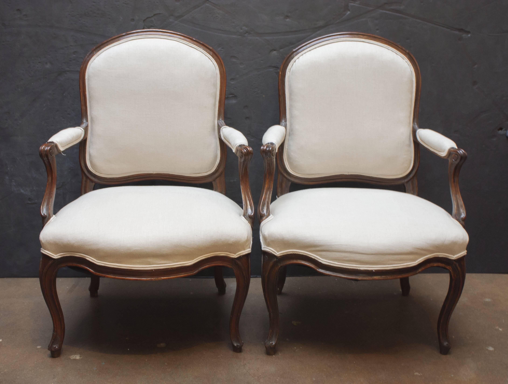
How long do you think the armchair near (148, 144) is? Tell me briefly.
It measures roughly 1.14m.
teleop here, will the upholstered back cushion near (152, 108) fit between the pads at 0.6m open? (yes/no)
yes
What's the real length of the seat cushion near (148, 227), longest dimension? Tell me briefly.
0.57m end to end.
